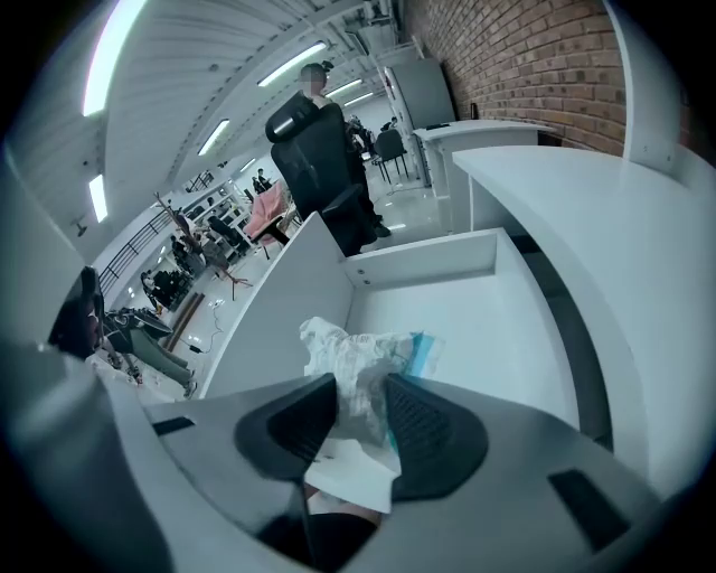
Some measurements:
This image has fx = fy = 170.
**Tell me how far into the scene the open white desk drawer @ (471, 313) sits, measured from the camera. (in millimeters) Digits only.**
245

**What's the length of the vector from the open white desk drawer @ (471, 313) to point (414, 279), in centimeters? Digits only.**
12.4

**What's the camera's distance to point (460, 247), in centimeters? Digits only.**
25.5

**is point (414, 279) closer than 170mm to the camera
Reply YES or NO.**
NO.

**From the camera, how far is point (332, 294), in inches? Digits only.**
11.9

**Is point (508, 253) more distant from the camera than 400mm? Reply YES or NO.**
NO.

